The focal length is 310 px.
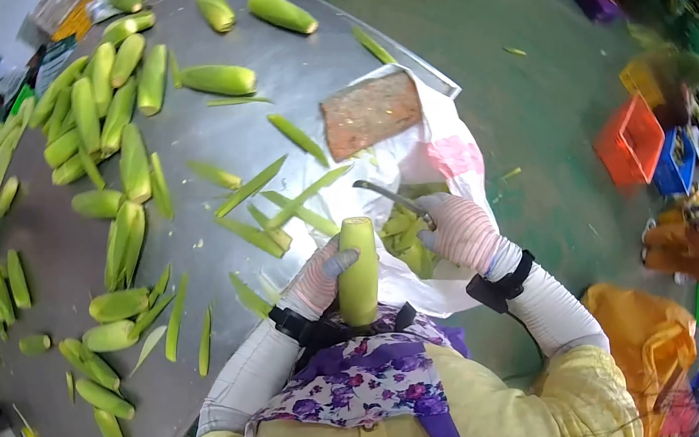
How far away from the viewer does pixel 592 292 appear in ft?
4.075

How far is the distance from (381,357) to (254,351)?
0.186 m

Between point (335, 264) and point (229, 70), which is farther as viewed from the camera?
point (229, 70)

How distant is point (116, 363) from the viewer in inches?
20.85

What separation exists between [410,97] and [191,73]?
1.702ft

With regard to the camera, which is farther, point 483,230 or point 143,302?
point 143,302

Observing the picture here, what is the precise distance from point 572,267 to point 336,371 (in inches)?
65.51

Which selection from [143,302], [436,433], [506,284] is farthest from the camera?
[143,302]

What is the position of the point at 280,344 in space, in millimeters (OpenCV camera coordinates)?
(-97, 175, 393)

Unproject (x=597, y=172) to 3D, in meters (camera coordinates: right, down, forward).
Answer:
(1.519, -0.297, 1.405)

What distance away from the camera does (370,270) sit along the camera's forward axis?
43.5 cm

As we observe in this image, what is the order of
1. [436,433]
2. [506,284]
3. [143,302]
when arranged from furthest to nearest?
1. [143,302]
2. [506,284]
3. [436,433]

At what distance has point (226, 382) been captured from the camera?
0.348m

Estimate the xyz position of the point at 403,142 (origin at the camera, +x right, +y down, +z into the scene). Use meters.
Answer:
(0.112, -0.160, 0.621)

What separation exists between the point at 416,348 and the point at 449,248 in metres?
0.145

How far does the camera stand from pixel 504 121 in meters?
1.483

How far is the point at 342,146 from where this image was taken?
22.60 inches

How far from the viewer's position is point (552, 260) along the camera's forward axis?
1.411 m

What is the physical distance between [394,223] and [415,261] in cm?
18.7

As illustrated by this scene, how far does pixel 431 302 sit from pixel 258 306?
0.395 m

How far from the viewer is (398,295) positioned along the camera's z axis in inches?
26.11

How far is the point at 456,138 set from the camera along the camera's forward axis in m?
0.579

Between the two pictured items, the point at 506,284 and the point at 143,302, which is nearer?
the point at 506,284
